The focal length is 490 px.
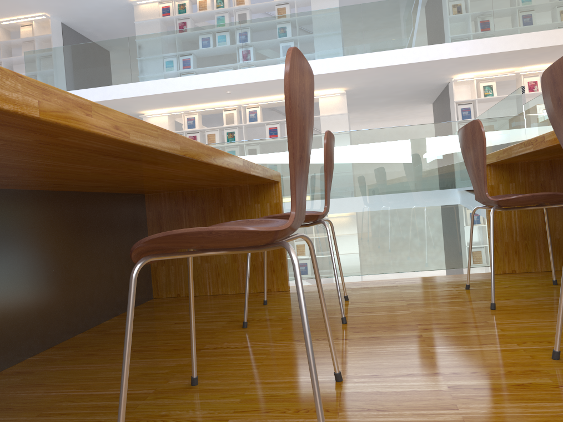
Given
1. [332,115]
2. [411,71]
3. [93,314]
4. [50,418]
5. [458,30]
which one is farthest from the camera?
[332,115]

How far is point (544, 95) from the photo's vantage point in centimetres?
116

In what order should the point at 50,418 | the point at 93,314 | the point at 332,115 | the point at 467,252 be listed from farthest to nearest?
the point at 332,115 > the point at 467,252 > the point at 93,314 > the point at 50,418

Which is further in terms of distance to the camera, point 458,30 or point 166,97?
point 166,97

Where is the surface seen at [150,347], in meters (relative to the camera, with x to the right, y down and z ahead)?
(-0.43, 0.45, 1.62)

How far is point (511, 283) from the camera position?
2.23m

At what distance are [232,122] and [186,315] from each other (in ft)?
22.5

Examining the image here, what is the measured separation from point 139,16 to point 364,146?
25.2 ft

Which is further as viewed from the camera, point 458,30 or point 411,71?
point 411,71

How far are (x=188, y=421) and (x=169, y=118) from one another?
8370 millimetres

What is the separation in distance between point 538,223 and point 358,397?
71.4 inches

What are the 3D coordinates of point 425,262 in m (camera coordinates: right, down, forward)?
(0.75, 0.27, 2.57)

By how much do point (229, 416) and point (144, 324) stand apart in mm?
1057

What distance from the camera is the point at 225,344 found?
1.58 meters

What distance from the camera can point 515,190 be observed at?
2.47 m

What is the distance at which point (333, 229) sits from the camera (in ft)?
6.85

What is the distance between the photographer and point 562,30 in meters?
6.72

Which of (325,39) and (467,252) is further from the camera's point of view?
(325,39)

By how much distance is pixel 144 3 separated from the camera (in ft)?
29.0

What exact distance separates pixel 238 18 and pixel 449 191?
706cm

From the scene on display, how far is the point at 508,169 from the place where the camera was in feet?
8.12

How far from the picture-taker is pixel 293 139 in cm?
83

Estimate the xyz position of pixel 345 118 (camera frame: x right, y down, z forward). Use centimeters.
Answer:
(108, -158, 837)
